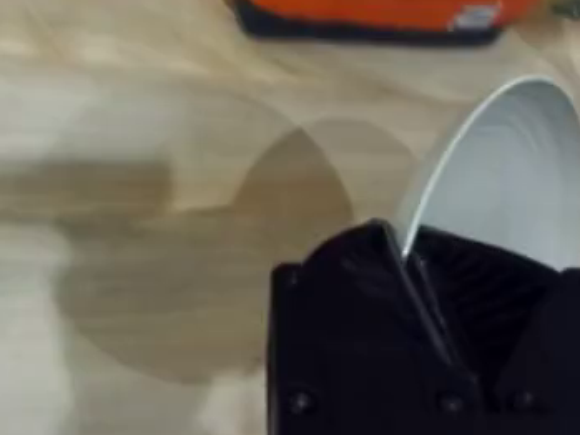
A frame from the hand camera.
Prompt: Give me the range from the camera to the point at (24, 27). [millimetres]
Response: 340

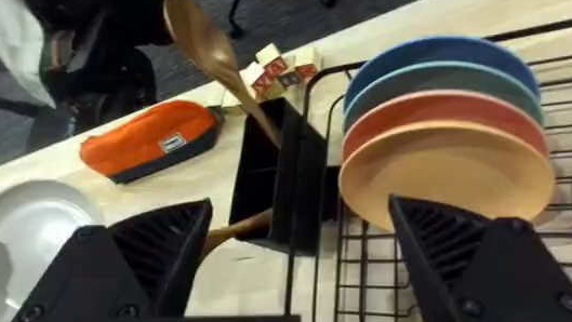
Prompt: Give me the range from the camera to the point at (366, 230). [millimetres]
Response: 456

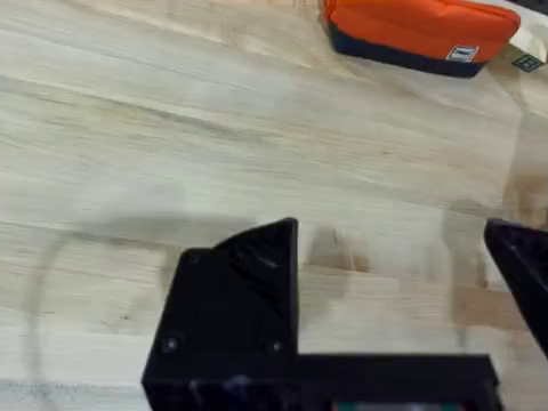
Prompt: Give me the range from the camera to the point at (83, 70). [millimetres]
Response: 433

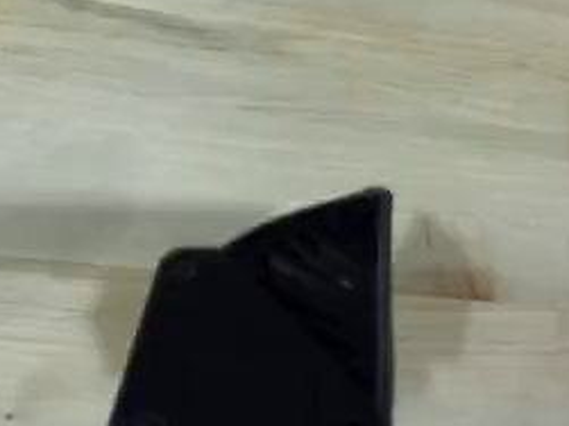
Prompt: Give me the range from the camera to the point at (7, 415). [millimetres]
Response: 417

